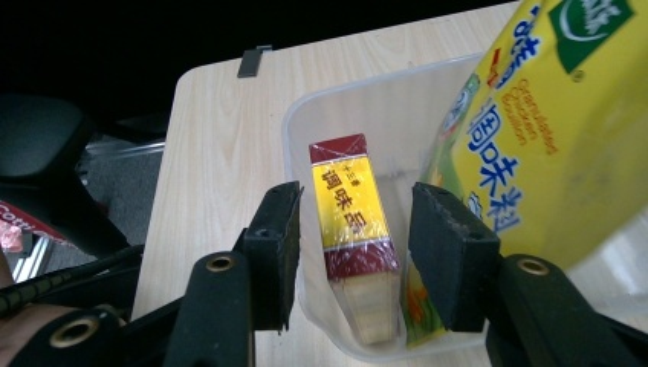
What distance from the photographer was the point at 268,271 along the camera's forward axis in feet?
0.237

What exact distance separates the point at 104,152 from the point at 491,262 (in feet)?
4.865

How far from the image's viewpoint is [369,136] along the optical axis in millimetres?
235

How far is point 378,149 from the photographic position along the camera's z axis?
247 millimetres

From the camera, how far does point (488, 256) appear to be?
0.233 feet

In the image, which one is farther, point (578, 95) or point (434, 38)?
point (434, 38)

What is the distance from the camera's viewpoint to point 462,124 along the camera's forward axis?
15.0 cm

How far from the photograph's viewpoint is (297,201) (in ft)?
0.320

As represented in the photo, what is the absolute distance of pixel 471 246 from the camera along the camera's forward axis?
7.1 centimetres

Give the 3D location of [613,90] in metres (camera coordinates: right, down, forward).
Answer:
(0.074, -0.024, 0.084)

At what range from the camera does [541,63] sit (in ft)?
0.345

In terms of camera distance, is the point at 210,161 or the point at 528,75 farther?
the point at 210,161

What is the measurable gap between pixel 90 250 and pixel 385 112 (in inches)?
17.75

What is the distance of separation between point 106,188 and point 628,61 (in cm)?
137.3

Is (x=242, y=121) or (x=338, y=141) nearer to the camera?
(x=338, y=141)

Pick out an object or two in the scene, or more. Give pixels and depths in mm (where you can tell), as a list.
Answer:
- yellow pouch (537,129): 106 mm
- small box (352,230): 112 mm
- clear container (306,124)

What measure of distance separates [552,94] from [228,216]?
23.3cm

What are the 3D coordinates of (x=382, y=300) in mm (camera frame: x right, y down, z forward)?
(23, 44, 126)
